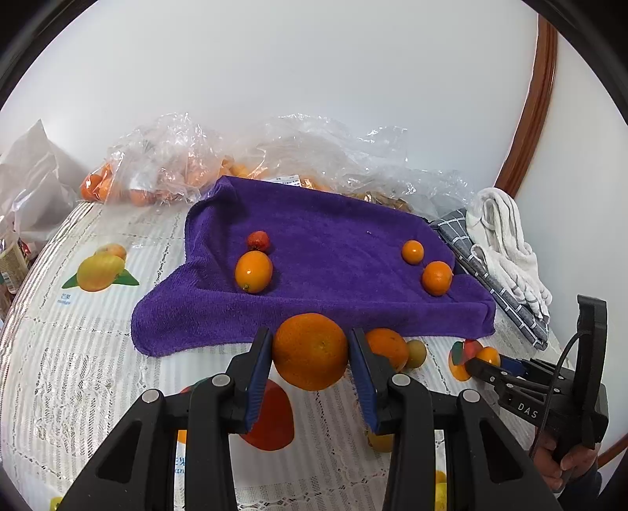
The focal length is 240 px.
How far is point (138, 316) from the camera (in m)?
0.133
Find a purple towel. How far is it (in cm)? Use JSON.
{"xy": [338, 265], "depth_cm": 26.5}
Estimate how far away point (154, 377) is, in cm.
12.5
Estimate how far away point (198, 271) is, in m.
0.157
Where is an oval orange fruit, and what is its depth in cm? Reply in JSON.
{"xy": [254, 268], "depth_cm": 18.8}
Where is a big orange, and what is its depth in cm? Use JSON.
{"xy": [310, 346], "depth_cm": 10.3}
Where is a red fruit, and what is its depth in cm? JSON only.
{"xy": [258, 240], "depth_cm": 22.9}
